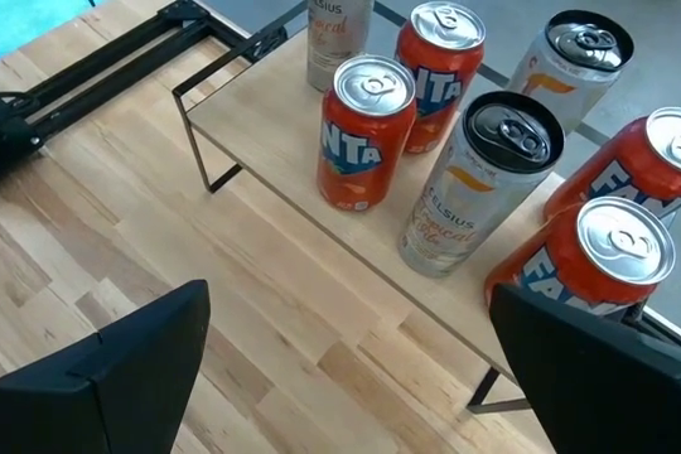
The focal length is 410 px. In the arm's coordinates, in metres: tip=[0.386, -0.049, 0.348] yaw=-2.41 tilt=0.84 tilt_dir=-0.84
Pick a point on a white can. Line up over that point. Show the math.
White can: at (343, 19)
Going straight down, the gripper lands at: (329, 402)
Error right in the image ≈ 0.007 m
Error up in the image ≈ 0.279 m
Image right, in the arm's axes = (cos(yaw), sin(yaw)) = (cos(-2.41), sin(-2.41)) = (-0.744, -0.668)
Image up, in the arm's axes = (-sin(yaw), cos(yaw)) = (0.668, -0.744)
Move = error right × image right + error up × image up = 0.007 × (-0.744, -0.668) + 0.279 × (0.668, -0.744) = (0.181, -0.212) m
Goal = tip + move = (0.386, -0.049) + (0.181, -0.212) = (0.567, -0.261) m
Distance to move = √(0.181² + (-0.212)²) = 0.279 m
Already lined up (within 0.02 m)? 0.279 ≥ 0.02, so no
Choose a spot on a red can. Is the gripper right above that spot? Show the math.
Red can: at (442, 37)
Going straight down, the gripper lands at: (329, 402)
Error right in the image ≈ 0.076 m
Error up in the image ≈ 0.224 m
Image right, in the arm's axes = (cos(yaw), sin(yaw)) = (cos(-2.41), sin(-2.41)) = (-0.744, -0.668)
Image up, in the arm's axes = (-sin(yaw), cos(yaw)) = (0.668, -0.744)
Move = error right × image right + error up × image up = 0.076 × (-0.744, -0.668) + 0.224 × (0.668, -0.744) = (0.093, -0.217) m
Goal = tip + move = (0.386, -0.049) + (0.093, -0.217) = (0.479, -0.266) m
Distance to move = √(0.093² + (-0.217)²) = 0.236 m
Lined up (within 0.02 m)? 0.236 ≥ 0.02, so no
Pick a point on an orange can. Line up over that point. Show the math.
Orange can: at (368, 101)
Going straight down, the gripper lands at: (329, 402)
Error right in the image ≈ 0.020 m
Error up in the image ≈ 0.160 m
Image right, in the arm's axes = (cos(yaw), sin(yaw)) = (cos(-2.41), sin(-2.41)) = (-0.744, -0.668)
Image up, in the arm's axes = (-sin(yaw), cos(yaw)) = (0.668, -0.744)
Move = error right × image right + error up × image up = 0.020 × (-0.744, -0.668) + 0.160 × (0.668, -0.744) = (0.092, -0.132) m
Goal = tip + move = (0.386, -0.049) + (0.092, -0.132) = (0.478, -0.181) m
Distance to move = √(0.092² + (-0.132)²) = 0.161 m
Already lined up (within 0.02 m)? 0.161 ≥ 0.02, so no
